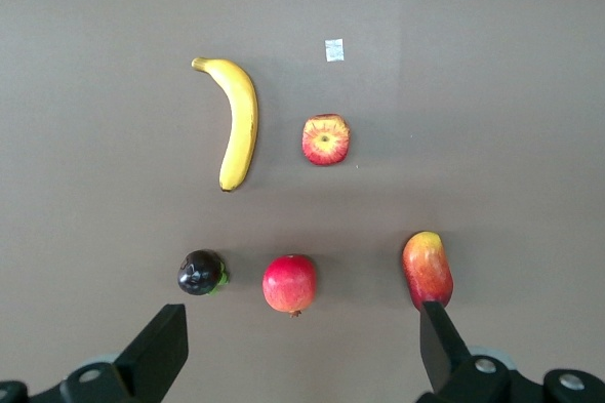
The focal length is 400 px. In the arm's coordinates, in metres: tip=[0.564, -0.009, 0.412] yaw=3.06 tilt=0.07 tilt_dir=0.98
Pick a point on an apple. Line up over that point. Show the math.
Apple: at (326, 131)
Spot straight below the gripper: (333, 166)
Gap right in the image ≈ -0.007 m
Gap up in the image ≈ 0.048 m
Image right, in the arm's axes = (cos(yaw), sin(yaw)) = (cos(3.06), sin(3.06)) = (-0.997, 0.082)
Image up, in the arm's axes = (-sin(yaw), cos(yaw)) = (-0.082, -0.997)
Move = gap right × image right + gap up × image up = -0.007 × (-0.997, 0.082) + 0.048 × (-0.082, -0.997) = (0.003, -0.048) m
Target = tip + move = (0.564, -0.009) + (0.003, -0.048) = (0.567, -0.057) m
Length of the move = √(0.003² + (-0.048)²) = 0.048 m
Lined up before the move (within 0.02 m)? 0.048 ≥ 0.02, so no
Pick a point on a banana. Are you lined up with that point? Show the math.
Banana: at (227, 74)
Spot straight below the gripper: (333, 166)
Gap right in the image ≈ -0.142 m
Gap up in the image ≈ 0.126 m
Image right, in the arm's axes = (cos(yaw), sin(yaw)) = (cos(3.06), sin(3.06)) = (-0.997, 0.082)
Image up, in the arm's axes = (-sin(yaw), cos(yaw)) = (-0.082, -0.997)
Move = gap right × image right + gap up × image up = -0.142 × (-0.997, 0.082) + 0.126 × (-0.082, -0.997) = (0.131, -0.137) m
Target = tip + move = (0.564, -0.009) + (0.131, -0.137) = (0.695, -0.146) m
Length of the move = √(0.131² + (-0.137)²) = 0.190 m
Lined up (within 0.02 m)? 0.190 ≥ 0.02, so no
